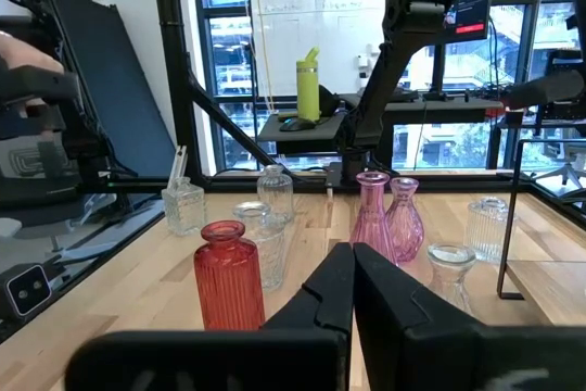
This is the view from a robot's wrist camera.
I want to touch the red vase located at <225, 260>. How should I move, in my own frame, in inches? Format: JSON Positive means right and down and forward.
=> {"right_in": -3, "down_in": 3, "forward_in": 6}
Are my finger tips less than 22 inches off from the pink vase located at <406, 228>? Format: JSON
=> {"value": true}
